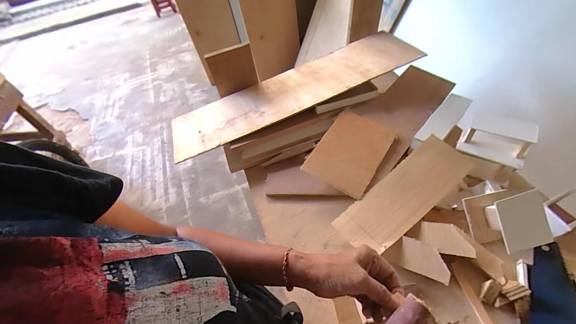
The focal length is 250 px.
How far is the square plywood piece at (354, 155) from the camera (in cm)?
55.5
